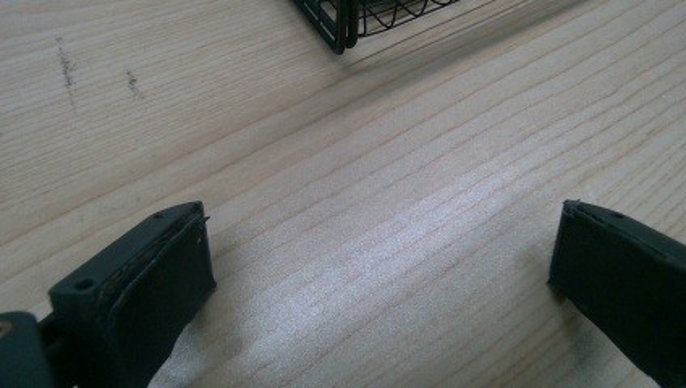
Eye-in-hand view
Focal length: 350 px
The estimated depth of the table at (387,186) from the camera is 0.109 metres.
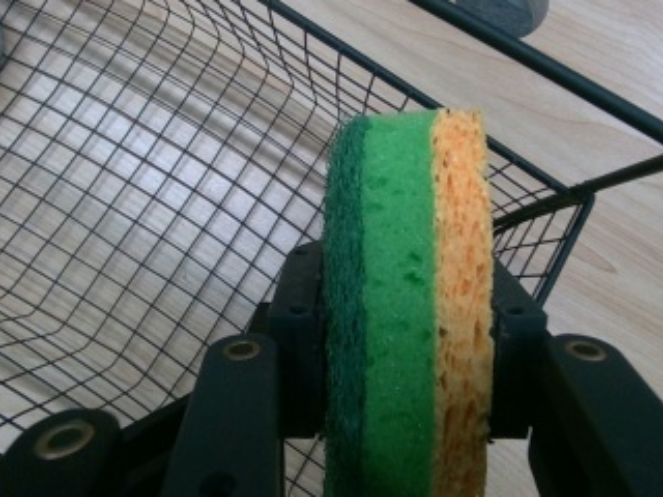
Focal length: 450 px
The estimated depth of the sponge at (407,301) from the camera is 0.067 metres.
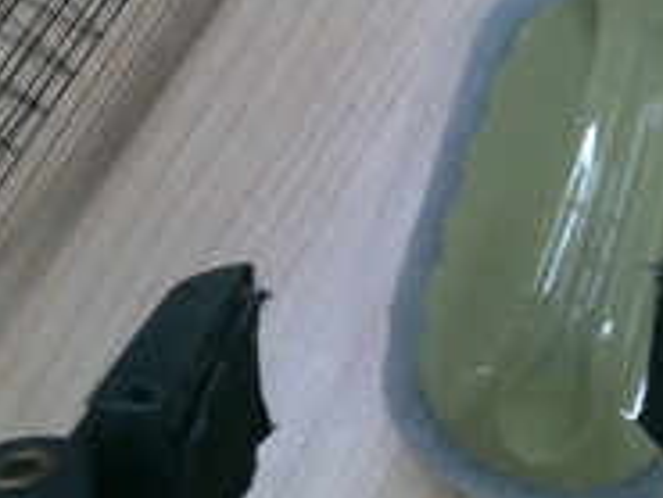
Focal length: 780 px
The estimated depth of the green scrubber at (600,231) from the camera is 0.164 metres.
